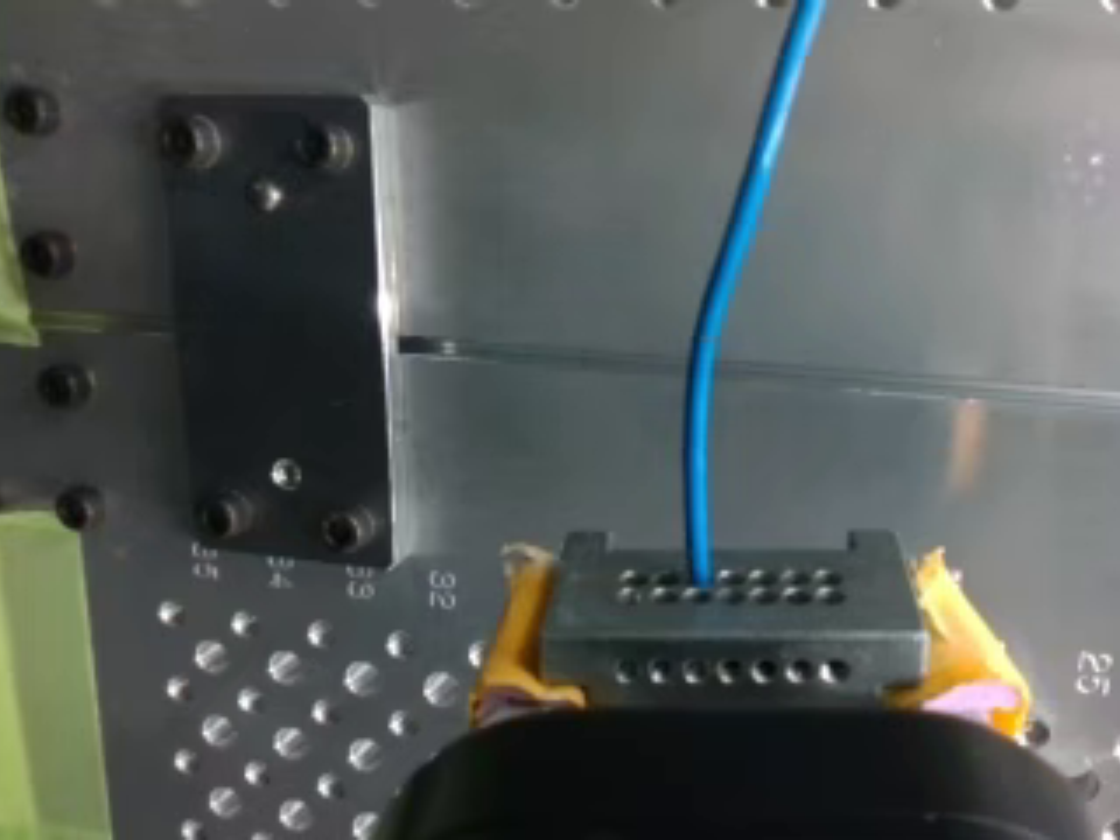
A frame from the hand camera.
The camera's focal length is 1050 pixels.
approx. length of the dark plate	0.097 m
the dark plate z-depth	0.225 m
